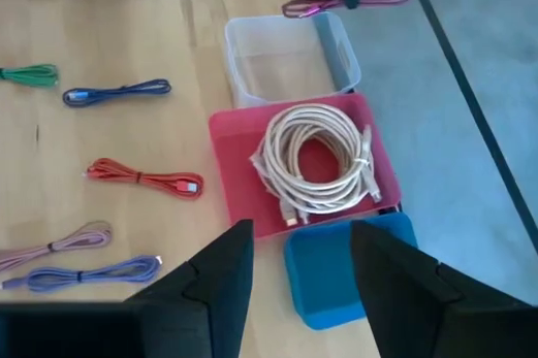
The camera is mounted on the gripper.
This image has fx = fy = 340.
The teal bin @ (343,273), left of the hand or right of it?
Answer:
Pretty sure it's right.
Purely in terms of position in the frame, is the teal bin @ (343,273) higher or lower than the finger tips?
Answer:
In the frame, the teal bin @ (343,273) appears lower than the finger tips.
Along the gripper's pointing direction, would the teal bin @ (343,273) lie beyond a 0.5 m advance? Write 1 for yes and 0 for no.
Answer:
0
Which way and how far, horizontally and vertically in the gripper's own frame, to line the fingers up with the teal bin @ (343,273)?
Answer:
You'd move 0.092 m right and 0.257 m down.
